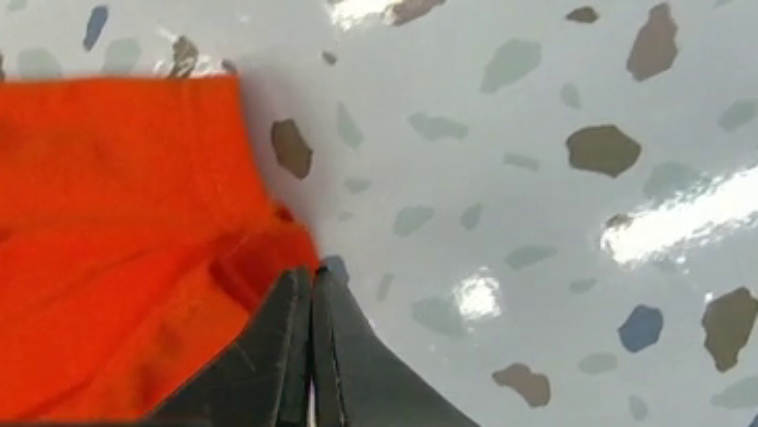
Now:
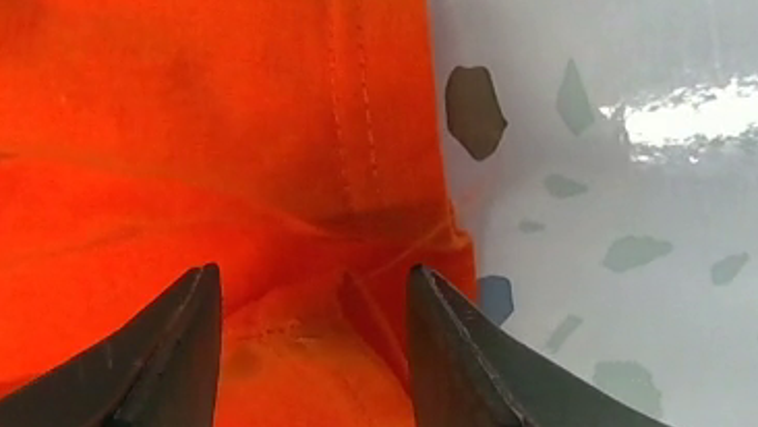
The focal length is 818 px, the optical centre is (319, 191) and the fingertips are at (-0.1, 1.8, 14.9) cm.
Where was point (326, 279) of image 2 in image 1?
[204, 265]
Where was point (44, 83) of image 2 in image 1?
[23, 184]
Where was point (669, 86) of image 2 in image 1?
[400, 106]
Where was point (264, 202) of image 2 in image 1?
[164, 230]
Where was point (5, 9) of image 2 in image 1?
out of view
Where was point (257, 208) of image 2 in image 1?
[161, 234]
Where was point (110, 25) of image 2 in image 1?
[59, 138]
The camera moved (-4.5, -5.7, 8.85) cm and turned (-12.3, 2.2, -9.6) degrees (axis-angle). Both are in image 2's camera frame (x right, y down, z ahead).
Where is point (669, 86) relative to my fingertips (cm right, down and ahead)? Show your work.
In image 1: (400, 106)
Lens distortion: small
Corrected for the turn = (400, 106) rotated by (12.3, -2.2, 9.6) degrees = (400, -64)
Parallax in x = 400 - 669 = -269 px
Pixels from centre = 400 - 319 = 81 px
Depth = (focal length × move right - pixels from centre × move ahead) / parallax = (818 × (-4.5) - 81 × 8.85) / (-269) = (-3681 - 716.85) / (-269) = -4397.85 / (-269) = 16.3 cm
Right of the camera = (x - centre x) × depth / focal length = (669 - 319) × 16.3 / 818 = 7.0 cm
Down from the camera = (y - centre y) × depth / focal length = (86 - 191) × 16.3 / 818 = -2.1 cm
From the fingertips = (right, down, depth) - fingertips = (7.0, -2.1, 16.3) - (-0.1, 1.8, 14.9) = (7.1, -3.9, 1.4) cm
Between the fingers? no
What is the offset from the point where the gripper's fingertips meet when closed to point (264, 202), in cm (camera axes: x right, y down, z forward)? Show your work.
In image 1: (164, 230)
Lens distortion: small
Corrected for the turn = (164, 230) rotated by (12.3, -2.2, 9.6) degrees = (139, 23)
Parallax in y = 23 - 202 = -179 px
Pixels from centre = 23 - 191 = -168 px
Depth = (focal length × move down - pixels from centre × move ahead) / parallax = (818 × (-5.7) - (-168) × 8.85) / (-179) = (-4662.6 - (-1486.8)) / (-179) = -3175.8 / (-179) = 17.7 cm
Right of the camera = (x - centre x) × depth / focal length = (264 - 319) × 17.7 / 818 = -1.2 cm
Down from the camera = (y - centre y) × depth / focal length = (202 - 191) × 17.7 / 818 = 0.2 cm
From the fingertips = (right, down, depth) - fingertips = (-1.2, 0.2, 17.7) - (-0.1, 1.8, 14.9) = (-1.1, -1.6, 2.8) cm
Between the fingers? no
